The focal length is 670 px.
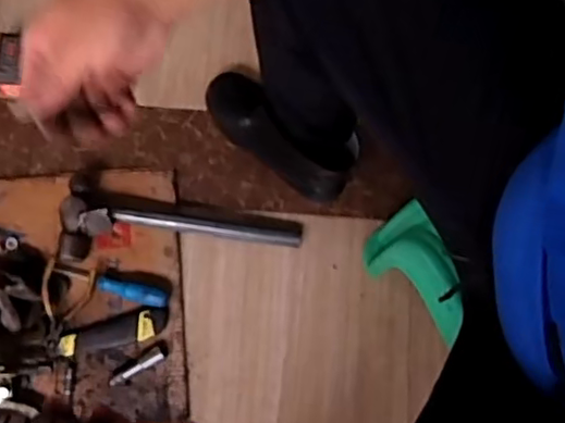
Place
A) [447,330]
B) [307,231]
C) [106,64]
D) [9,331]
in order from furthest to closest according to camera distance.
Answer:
[307,231], [9,331], [447,330], [106,64]

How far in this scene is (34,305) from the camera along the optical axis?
2.923ft

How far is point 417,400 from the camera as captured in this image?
2.923ft

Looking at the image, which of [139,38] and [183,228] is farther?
[183,228]

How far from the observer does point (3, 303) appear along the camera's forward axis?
2.820 feet

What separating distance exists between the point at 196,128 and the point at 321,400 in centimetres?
44.2

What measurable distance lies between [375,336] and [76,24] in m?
0.623

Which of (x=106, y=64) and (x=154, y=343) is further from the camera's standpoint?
(x=154, y=343)

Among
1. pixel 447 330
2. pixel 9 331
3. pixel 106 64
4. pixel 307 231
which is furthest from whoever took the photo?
pixel 307 231

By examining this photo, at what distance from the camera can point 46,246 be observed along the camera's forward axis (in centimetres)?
93.8

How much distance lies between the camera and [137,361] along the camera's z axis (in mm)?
890

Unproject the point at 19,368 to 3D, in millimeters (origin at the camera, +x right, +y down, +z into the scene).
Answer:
(-350, 208, 880)

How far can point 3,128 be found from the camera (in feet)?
3.325

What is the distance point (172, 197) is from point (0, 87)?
302mm

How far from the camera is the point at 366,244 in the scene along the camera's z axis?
96.8 cm

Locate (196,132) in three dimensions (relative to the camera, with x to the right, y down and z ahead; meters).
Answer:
(-0.130, -0.120, 1.021)

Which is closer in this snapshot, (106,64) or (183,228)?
(106,64)

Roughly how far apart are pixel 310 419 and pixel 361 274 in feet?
0.696

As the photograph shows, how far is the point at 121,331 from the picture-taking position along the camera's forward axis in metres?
0.903

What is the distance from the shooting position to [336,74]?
0.636 metres

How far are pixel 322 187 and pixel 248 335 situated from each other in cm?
23.0

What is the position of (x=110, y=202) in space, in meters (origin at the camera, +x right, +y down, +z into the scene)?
(-0.243, -0.012, 0.947)

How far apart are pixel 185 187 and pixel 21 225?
234 mm
